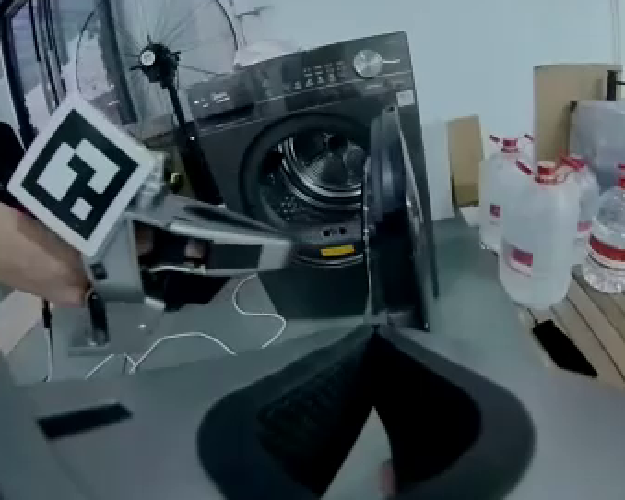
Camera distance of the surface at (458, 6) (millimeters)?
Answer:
861
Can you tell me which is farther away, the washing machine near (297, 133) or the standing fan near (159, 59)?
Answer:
standing fan
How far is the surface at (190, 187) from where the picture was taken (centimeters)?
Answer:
191.6
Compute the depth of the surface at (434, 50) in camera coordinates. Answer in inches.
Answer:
40.0
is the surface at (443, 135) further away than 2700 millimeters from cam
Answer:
No.
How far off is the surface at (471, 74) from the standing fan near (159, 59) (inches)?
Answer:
59.1
